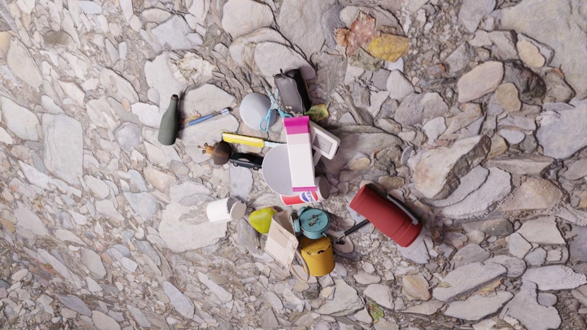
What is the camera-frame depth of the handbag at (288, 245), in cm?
128.5
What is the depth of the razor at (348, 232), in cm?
124.0
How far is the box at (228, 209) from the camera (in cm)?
136.3
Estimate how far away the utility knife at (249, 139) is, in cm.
120.4
